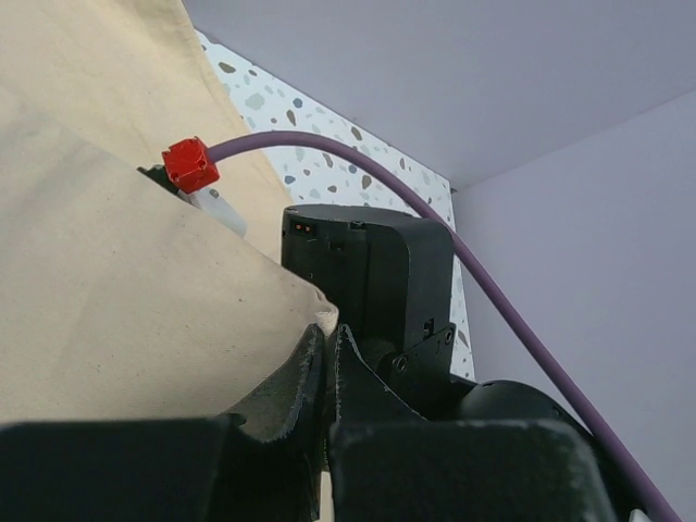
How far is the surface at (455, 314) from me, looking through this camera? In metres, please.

0.611

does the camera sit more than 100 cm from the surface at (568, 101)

no

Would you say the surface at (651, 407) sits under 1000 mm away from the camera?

yes

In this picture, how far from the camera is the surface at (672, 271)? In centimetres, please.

50.1

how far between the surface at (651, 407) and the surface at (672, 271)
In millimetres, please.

162

